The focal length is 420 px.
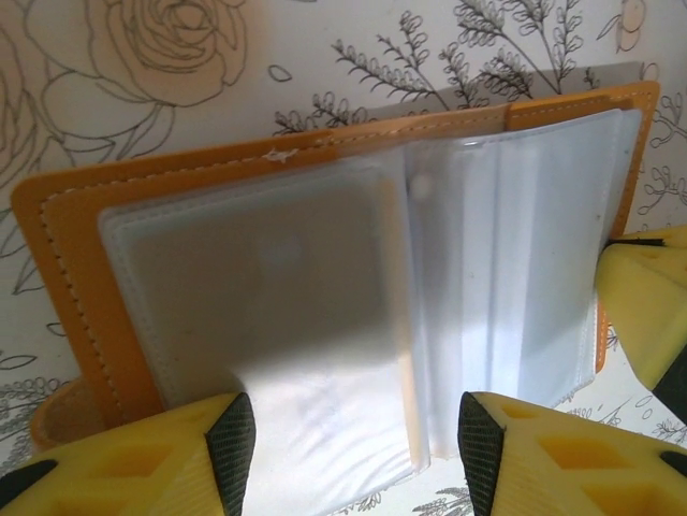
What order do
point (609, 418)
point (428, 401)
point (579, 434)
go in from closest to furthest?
1. point (579, 434)
2. point (428, 401)
3. point (609, 418)

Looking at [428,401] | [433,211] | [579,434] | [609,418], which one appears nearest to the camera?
[579,434]

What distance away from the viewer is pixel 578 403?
168 mm

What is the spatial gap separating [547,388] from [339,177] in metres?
0.108

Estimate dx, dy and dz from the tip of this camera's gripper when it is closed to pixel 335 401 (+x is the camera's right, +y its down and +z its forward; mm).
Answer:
(-5, 1, 10)

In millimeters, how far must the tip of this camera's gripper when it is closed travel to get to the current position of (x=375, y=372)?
14

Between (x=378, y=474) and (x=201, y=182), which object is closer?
(x=201, y=182)

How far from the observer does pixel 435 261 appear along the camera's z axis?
0.104 meters

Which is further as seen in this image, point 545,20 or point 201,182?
point 545,20

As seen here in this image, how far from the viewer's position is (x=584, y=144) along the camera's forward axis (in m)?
0.111

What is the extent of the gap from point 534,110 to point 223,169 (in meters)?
0.080

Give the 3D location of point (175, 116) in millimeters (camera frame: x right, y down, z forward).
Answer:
(-32, -27, 78)

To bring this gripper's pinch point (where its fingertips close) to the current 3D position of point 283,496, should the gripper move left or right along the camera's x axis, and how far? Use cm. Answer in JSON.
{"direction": "left", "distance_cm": 1.8}

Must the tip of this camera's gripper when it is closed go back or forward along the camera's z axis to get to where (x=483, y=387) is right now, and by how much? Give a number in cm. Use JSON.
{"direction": "forward", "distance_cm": 3.1}

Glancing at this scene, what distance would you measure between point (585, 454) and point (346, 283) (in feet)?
0.179

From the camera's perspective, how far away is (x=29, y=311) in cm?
7.8

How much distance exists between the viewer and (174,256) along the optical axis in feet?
0.261

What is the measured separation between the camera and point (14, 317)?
7.7cm

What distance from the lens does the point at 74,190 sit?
7.3 cm

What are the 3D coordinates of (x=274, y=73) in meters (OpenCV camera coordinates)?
(-0.014, -0.037, 0.082)

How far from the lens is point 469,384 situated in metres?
0.122

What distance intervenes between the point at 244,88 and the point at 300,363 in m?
0.060

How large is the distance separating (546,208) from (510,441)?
68 mm

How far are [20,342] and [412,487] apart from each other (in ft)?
0.400

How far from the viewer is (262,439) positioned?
10.0 cm

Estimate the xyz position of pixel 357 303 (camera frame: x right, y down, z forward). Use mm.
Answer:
(3, 10, 97)

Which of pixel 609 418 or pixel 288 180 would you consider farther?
pixel 609 418
